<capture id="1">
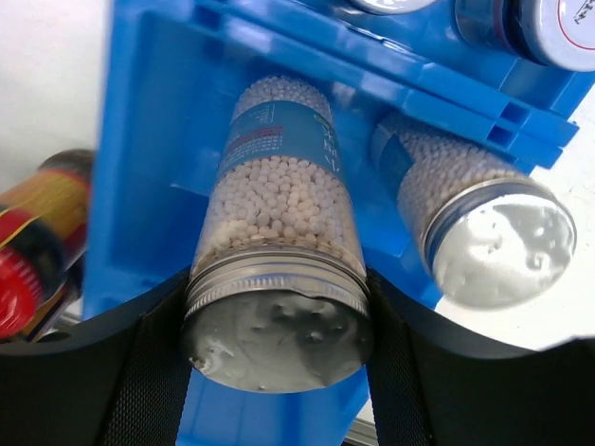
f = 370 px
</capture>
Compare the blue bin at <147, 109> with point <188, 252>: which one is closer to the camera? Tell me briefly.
It's the blue bin at <147, 109>.
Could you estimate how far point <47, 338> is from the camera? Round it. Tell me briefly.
Somewhere near 3 in.
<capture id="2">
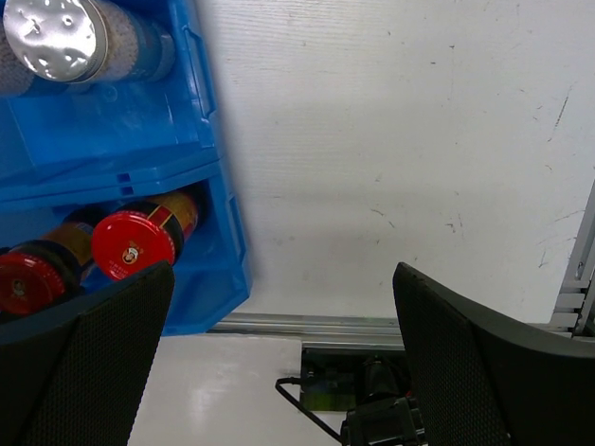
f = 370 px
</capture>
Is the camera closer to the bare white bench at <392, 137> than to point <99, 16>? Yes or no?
No.
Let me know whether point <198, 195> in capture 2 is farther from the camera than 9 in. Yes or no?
Yes.
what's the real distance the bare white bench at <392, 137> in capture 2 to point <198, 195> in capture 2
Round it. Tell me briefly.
About 8 in, straight-line.
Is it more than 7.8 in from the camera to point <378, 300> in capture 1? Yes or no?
No.
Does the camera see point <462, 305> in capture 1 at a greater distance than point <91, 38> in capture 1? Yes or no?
No.
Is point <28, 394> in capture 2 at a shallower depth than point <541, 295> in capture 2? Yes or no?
Yes.
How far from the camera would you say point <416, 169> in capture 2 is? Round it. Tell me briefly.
That's 16 in.
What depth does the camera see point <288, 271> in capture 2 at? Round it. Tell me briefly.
Looks like 18 in.
